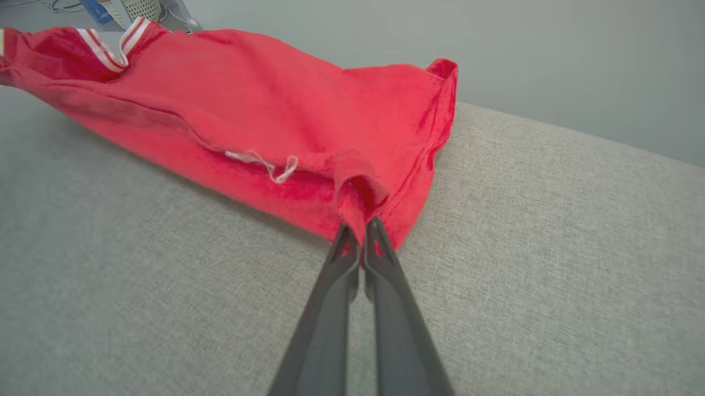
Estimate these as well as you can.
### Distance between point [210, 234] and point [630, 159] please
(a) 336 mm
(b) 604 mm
a

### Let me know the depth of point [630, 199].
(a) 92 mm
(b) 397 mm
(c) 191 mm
c

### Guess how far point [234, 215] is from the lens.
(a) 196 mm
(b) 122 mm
a

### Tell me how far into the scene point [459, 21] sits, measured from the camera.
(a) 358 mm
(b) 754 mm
a

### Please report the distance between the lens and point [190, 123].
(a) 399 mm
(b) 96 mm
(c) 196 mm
c

